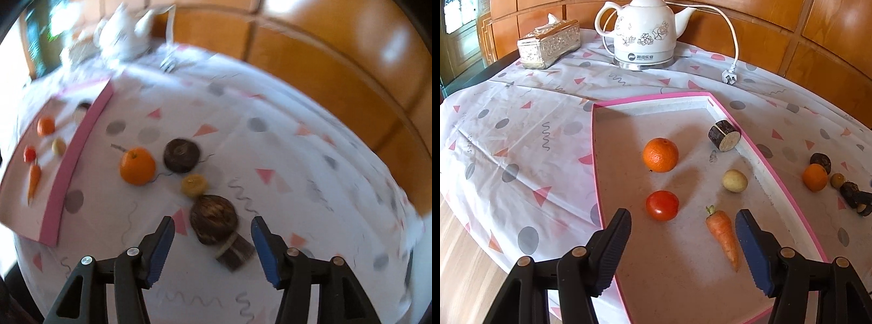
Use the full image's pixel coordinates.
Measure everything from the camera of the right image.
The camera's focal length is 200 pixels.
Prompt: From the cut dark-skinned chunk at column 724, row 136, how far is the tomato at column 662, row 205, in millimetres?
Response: 117

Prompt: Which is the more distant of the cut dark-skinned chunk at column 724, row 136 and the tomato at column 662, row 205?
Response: cut dark-skinned chunk

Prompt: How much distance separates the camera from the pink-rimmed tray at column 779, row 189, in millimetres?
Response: 204

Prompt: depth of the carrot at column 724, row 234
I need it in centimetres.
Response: 17

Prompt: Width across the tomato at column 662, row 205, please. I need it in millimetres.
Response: 30

